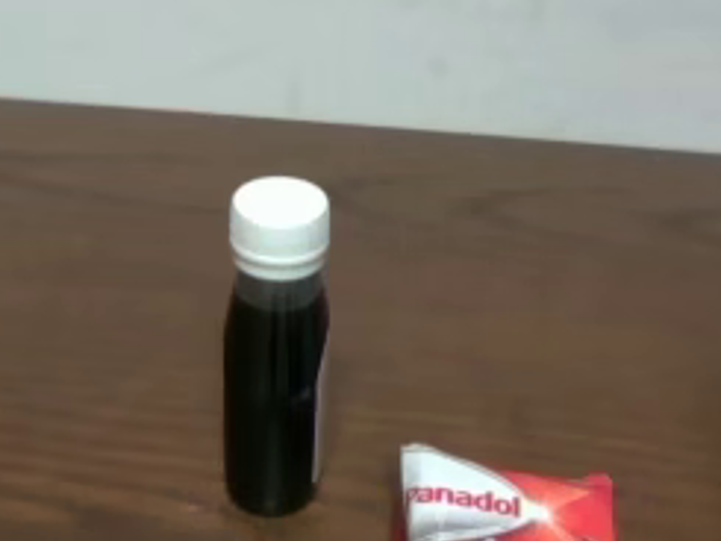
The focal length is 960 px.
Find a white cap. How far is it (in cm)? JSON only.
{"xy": [281, 210], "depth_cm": 28.0}
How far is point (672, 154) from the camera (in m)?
0.609
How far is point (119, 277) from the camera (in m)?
0.444
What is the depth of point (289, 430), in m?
0.308
